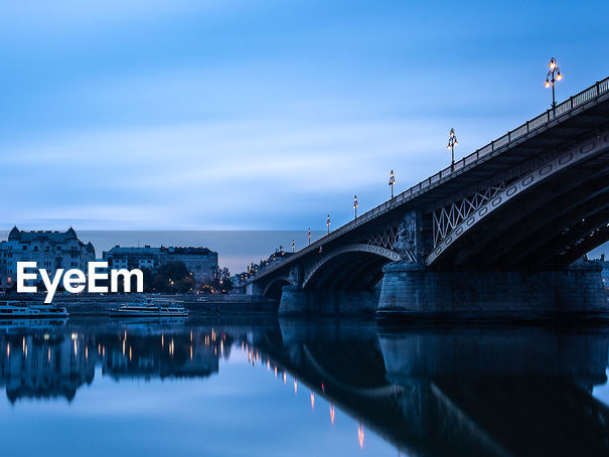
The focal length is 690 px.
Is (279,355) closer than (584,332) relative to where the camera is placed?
Yes

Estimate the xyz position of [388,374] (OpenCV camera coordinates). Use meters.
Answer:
(2.99, 5.49, 26.25)

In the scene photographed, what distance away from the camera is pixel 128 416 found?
17.2 meters

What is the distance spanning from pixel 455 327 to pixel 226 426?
133 ft

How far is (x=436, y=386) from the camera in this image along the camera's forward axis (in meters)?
22.7

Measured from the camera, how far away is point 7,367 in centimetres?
2798

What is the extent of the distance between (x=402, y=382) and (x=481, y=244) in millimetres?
29562

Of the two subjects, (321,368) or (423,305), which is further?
(423,305)

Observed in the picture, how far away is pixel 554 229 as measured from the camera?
167ft

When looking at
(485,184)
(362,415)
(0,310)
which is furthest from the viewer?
(0,310)

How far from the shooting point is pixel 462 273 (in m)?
56.0

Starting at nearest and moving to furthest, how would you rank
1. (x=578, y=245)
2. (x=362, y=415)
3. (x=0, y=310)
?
1. (x=362, y=415)
2. (x=578, y=245)
3. (x=0, y=310)

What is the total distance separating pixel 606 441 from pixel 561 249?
43940mm

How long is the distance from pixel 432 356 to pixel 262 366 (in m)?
7.88

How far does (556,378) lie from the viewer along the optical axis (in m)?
25.0

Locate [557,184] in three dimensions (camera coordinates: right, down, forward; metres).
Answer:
(13.68, -2.27, 41.90)

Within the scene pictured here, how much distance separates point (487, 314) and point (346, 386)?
114 ft

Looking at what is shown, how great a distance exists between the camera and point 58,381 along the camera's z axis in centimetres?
2416

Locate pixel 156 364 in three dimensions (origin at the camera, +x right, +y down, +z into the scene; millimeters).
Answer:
(-7013, 6495, 31745)

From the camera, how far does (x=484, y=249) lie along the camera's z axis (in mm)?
54341

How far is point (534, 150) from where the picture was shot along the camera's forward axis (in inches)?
1594

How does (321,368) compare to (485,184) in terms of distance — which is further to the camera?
(485,184)

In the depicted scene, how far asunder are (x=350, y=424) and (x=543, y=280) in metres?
45.9
